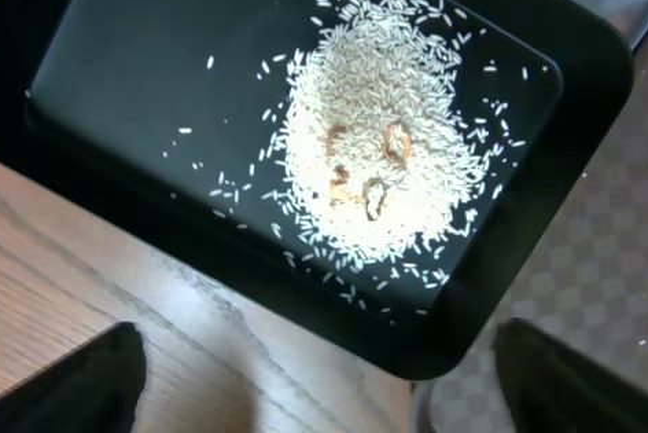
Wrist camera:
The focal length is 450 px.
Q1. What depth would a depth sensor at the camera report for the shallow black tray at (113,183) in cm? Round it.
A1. The shallow black tray at (113,183) sits about 24 cm away.

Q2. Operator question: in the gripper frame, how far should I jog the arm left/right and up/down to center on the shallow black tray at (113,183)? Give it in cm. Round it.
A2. The in-plane displacement from the gripper axis to the shallow black tray at (113,183) amounts to 11 cm to the left and 3 cm down.

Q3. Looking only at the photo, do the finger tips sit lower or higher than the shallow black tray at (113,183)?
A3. In the photo, the finger tips appear lower than the shallow black tray at (113,183).

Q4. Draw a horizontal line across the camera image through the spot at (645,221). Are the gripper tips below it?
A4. Yes.

